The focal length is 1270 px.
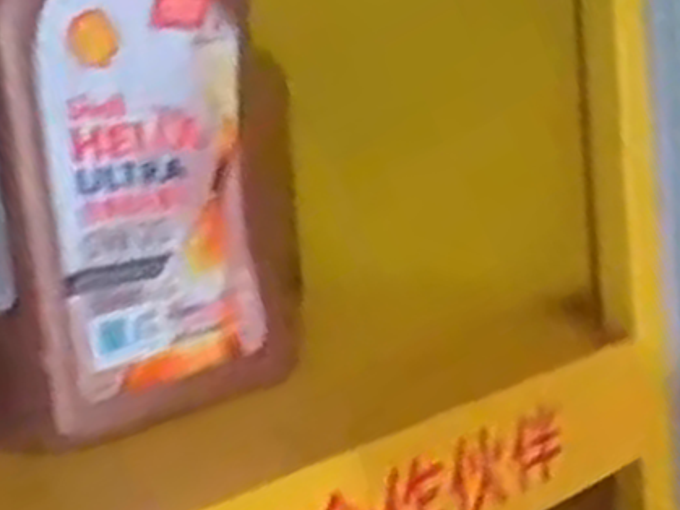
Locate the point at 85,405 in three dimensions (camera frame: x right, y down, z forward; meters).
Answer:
(-0.079, 0.047, 0.423)

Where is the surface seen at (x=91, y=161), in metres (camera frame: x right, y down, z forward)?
(-0.078, -0.030, 0.421)

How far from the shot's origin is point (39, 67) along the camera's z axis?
409 mm

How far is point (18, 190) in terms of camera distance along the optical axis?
0.412m

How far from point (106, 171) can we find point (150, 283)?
0.040 meters

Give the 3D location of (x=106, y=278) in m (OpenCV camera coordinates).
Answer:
(-0.073, 0.007, 0.425)

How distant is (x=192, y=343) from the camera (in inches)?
17.81

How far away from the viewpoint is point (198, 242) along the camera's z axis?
453 millimetres

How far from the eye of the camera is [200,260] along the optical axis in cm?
45.4

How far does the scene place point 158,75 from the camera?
44.1 centimetres

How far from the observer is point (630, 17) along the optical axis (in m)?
0.491

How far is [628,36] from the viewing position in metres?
0.495

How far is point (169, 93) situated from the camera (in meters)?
0.443
